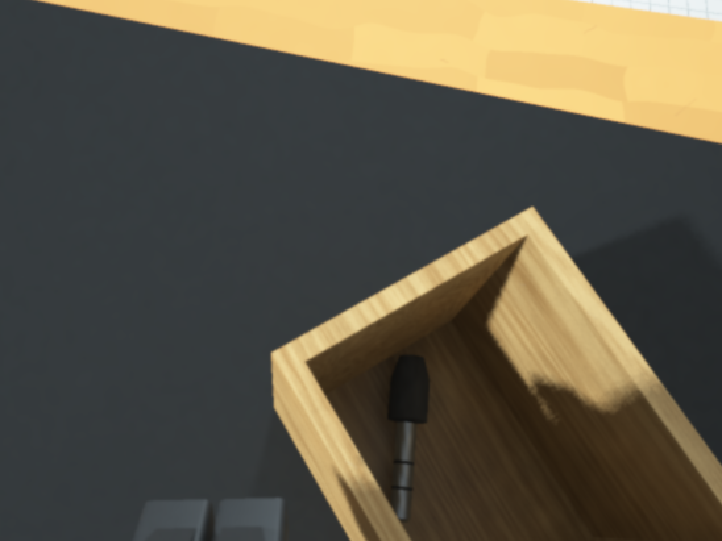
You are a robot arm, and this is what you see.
distance from camera to the bin at <519, 461>?
approx. 21.4 centimeters

What's the camera depth reading for the plug at <407, 420>?
approx. 20.6 centimeters

Estimate depth: the point at <204, 340>.
approx. 21.9 centimeters

the point at <41, 388> or the point at <86, 113> nearer to camera
the point at <41, 388>

